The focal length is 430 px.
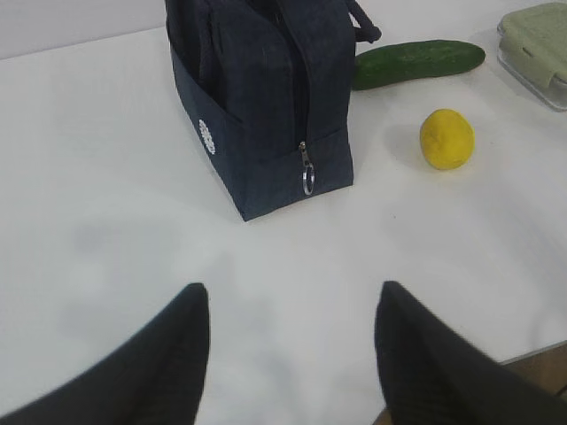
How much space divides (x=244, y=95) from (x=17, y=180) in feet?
0.95

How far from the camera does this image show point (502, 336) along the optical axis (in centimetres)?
34.0

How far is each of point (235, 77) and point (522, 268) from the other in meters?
0.29

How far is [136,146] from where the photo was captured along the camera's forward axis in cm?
47.1

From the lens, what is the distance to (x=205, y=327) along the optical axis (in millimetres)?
113

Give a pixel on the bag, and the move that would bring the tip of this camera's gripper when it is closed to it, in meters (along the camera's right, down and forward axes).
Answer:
(258, 98), offset (-0.020, -0.101, 0.185)

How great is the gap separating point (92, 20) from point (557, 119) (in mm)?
577

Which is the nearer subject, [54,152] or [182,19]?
[182,19]

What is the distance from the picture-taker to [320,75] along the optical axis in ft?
1.03

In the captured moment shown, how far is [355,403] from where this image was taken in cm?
31.1

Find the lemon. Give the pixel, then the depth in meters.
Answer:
[447, 138], 0.426 meters

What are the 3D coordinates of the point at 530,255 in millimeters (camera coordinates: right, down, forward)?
(215, 50, 383)

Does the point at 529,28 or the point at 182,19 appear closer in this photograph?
the point at 182,19

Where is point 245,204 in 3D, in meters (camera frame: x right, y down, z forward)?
(-0.033, 0.006, 0.382)

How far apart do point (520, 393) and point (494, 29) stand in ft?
2.07

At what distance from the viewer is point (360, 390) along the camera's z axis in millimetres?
316

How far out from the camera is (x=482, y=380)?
7.3cm

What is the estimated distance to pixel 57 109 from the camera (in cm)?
51.3

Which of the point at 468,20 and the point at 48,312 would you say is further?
the point at 468,20
